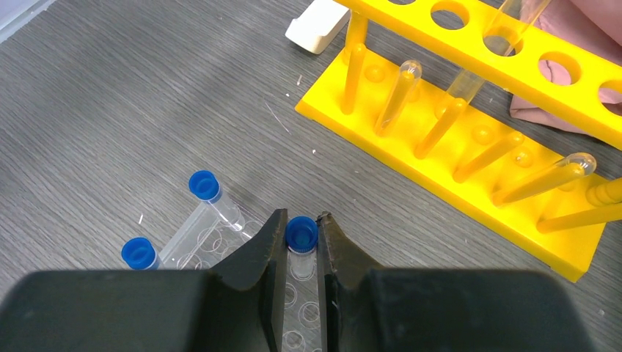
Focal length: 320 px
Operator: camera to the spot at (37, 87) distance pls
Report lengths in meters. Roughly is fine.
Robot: ~0.27 meters
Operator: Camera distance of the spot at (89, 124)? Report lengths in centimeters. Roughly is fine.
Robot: ~26 centimeters
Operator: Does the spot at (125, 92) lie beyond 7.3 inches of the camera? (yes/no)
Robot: yes
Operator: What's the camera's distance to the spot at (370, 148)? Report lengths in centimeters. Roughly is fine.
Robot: ~24 centimeters
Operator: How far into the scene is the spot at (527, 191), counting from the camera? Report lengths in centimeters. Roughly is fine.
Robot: ~19 centimeters
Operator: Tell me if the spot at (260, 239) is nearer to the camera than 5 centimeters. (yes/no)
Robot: no
